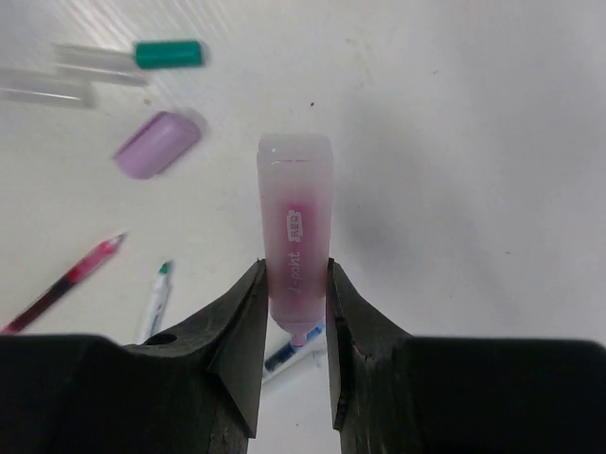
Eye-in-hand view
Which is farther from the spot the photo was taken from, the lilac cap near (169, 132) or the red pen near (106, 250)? The red pen
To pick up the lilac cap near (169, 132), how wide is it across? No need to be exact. 1 inch
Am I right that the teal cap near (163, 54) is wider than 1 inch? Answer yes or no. No
